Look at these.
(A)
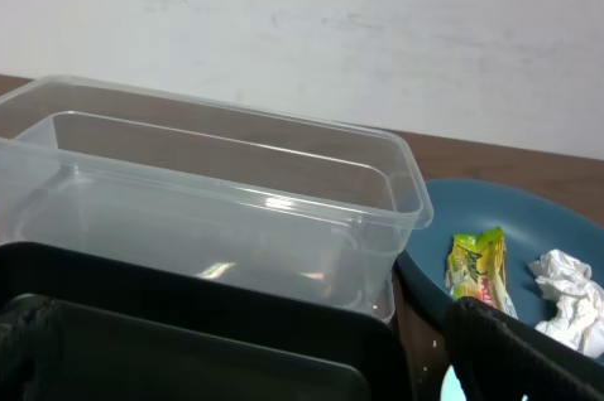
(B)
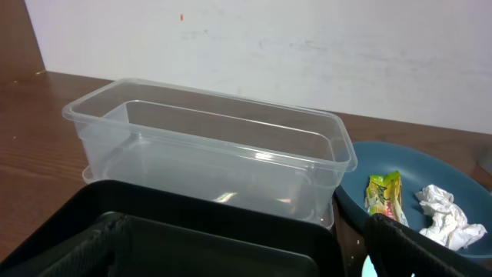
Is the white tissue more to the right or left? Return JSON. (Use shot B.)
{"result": "right"}
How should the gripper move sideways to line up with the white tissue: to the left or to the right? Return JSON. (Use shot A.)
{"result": "right"}
